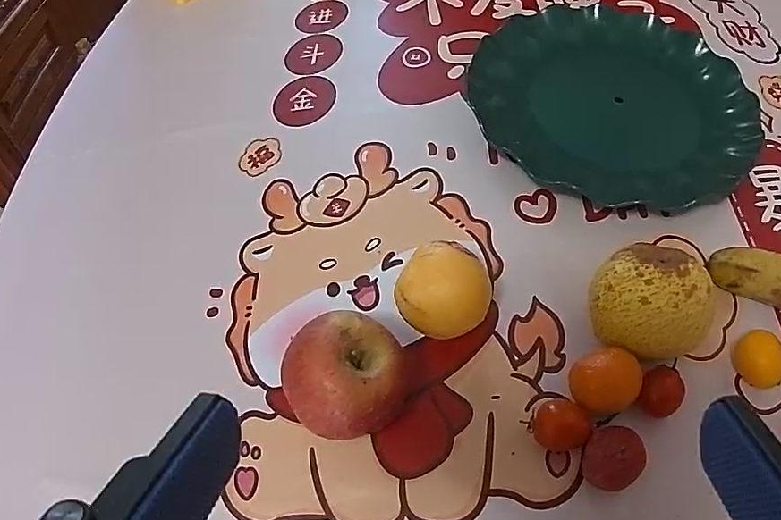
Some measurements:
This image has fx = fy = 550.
Question: If the image were flipped so that left becomes right, which side of the red apple would the mandarin seen at (605, 380) be on, left or right?
Answer: left

Question: If the arm must stay on the far side of the spotted yellow pear from the red apple, which side of the spotted yellow pear should it be on, right or left?
Answer: right

Question: If only a small saucer is free to put one down on, which would fit on it less easily, the mandarin seen at (605, 380) or the spotted yellow pear?
Answer: the spotted yellow pear

Question: Would the spotted yellow pear be in the half of this photo touching the neighbouring image if the neighbour went on the left?
Answer: no

Question: When resizing the outline of the mandarin seen at (605, 380) to match the spotted yellow pear, would a scale factor above 1 be an error?
Answer: no

